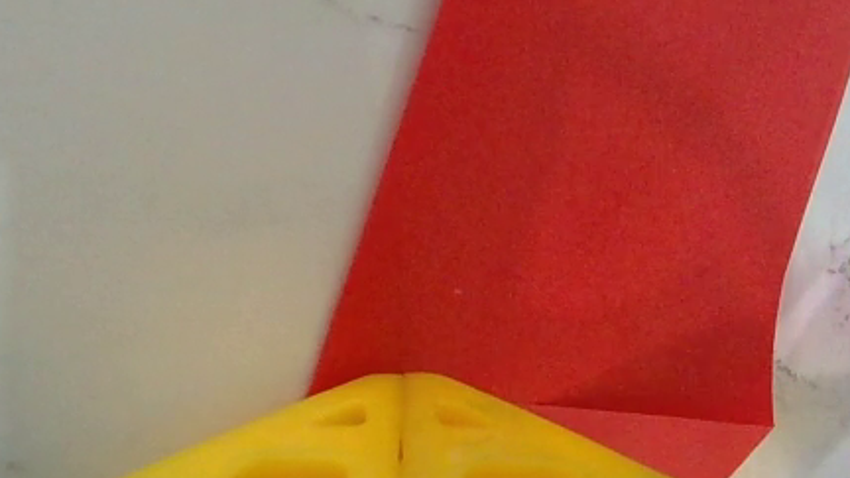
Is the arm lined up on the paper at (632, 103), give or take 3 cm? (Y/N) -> N
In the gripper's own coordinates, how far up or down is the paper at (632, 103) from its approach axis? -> 2.8 cm up
